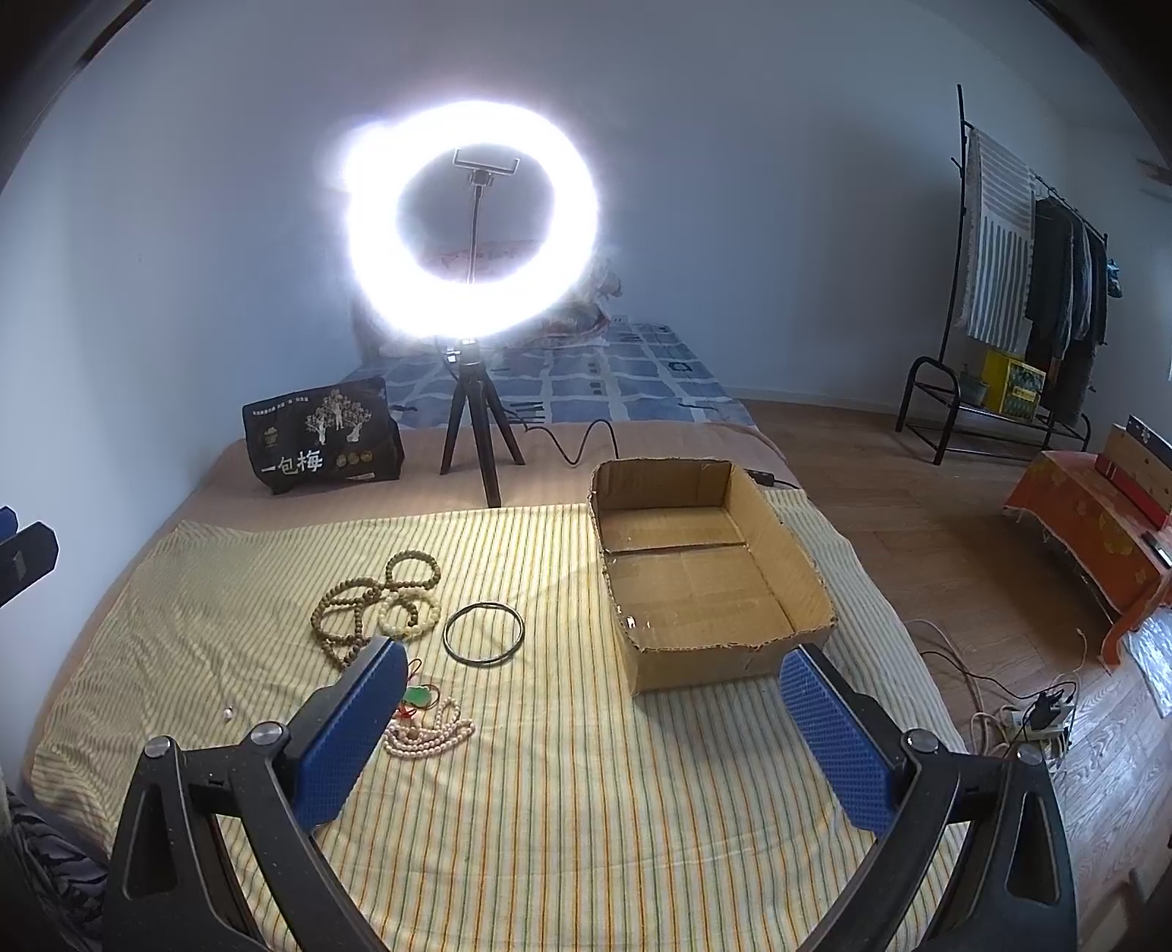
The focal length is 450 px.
### If I'm looking through this camera, how far away is the cardboard box at column 714, row 589?
Approx. 16.4in.

### How broad is the cardboard box at column 714, row 589?
Approx. 7.3in.

### What is the direct line distance between the cardboard box at column 714, row 589 and the black snack bag at column 339, row 431?
Approx. 20.4in.

